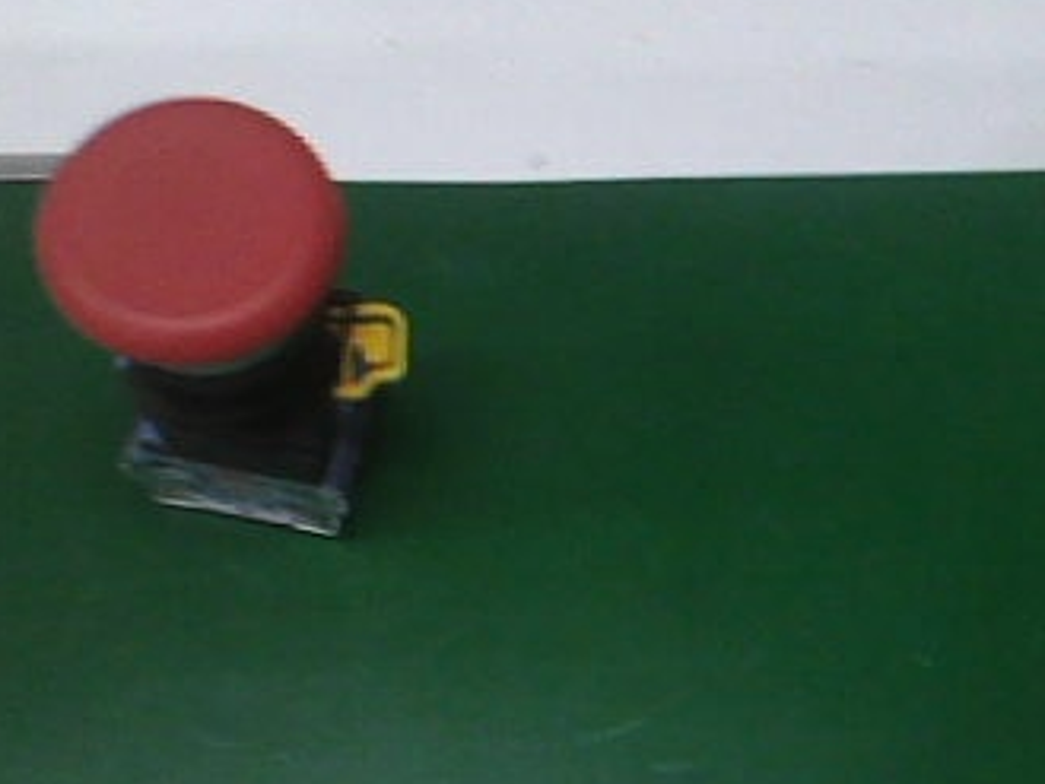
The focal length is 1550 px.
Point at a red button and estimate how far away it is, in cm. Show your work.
Pixel: (192, 223)
Edges: (36, 231), (344, 231)
Size in pixels = 344 − 36 = 308 px
Actual size ≈ 4.0 cm
Distance from the camera = focal length × actual size ÷ size in pixels = 1550 × 4.0 ÷ 308 = 20.1 cm
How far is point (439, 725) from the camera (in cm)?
25.8
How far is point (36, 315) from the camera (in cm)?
27.3
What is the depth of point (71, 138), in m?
0.358
